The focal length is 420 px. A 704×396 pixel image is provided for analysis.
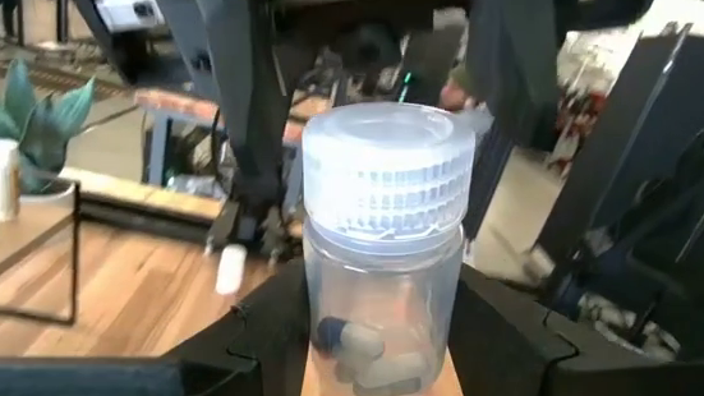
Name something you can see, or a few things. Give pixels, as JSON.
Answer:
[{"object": "clear medicine bottle", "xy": [381, 280]}]

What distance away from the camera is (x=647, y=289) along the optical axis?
2.256 metres

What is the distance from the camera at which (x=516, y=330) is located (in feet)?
0.226

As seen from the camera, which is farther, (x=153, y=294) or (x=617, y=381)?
(x=153, y=294)

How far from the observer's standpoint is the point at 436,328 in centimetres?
9.2

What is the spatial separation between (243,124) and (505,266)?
116.67 inches

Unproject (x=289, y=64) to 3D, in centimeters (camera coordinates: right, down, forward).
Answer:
(-2.2, -4.6, 14.5)

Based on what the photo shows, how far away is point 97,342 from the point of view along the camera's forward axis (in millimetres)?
454

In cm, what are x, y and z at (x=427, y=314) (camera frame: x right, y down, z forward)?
(1.6, 2.5, 8.9)

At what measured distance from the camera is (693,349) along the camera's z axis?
6.890 feet

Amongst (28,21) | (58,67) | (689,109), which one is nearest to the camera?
(689,109)

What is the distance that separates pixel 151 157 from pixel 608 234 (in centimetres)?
165.7

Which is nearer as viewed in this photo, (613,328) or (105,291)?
(105,291)

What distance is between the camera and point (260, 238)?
70.3 centimetres

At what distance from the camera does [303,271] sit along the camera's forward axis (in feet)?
0.308

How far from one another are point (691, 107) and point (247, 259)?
2.479 meters

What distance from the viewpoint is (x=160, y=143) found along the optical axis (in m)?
1.719

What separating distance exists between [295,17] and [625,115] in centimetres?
294.9
